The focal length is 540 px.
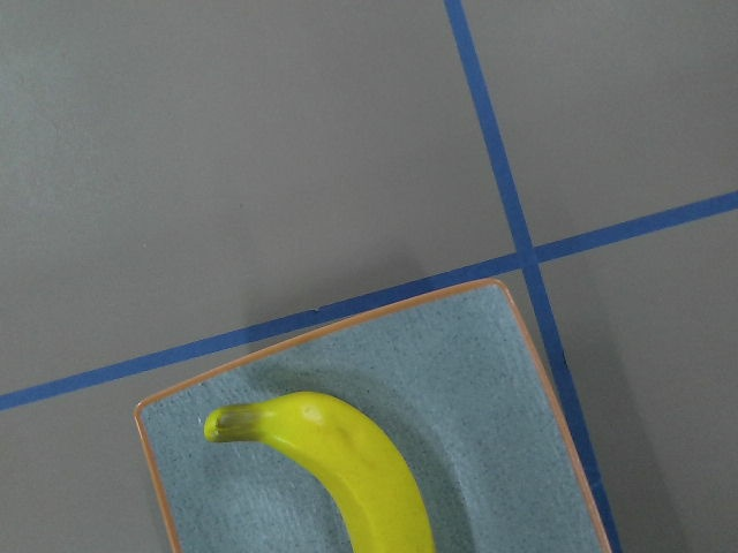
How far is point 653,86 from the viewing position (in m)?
0.323

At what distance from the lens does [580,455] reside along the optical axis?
0.317m

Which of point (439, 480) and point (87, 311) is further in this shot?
point (87, 311)

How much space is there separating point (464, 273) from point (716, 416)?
0.546ft

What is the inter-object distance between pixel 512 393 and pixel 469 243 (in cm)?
10.0

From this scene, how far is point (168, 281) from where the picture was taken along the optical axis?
1.170 feet

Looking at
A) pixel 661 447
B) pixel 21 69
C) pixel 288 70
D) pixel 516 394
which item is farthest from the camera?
pixel 21 69

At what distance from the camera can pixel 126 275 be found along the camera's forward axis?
361mm

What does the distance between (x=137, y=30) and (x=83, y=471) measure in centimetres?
30.4

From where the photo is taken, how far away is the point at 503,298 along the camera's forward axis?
0.265 metres

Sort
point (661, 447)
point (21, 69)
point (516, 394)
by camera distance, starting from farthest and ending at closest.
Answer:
point (21, 69) → point (661, 447) → point (516, 394)

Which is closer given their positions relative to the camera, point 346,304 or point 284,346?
point 284,346

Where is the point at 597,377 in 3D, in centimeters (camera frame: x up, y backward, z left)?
(-5.9, -31.8, -13.6)

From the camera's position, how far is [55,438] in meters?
0.363

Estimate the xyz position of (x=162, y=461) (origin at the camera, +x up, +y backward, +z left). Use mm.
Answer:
(-98, -288, 111)

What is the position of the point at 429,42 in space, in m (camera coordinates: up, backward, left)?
(0.151, -0.342, -0.039)

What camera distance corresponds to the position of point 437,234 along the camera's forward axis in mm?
335

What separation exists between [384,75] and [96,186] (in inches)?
8.25

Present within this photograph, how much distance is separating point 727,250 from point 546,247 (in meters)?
0.103

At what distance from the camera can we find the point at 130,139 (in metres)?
0.365

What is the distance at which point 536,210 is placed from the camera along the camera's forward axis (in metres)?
0.328

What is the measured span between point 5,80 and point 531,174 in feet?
1.221

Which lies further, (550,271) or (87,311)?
(87,311)
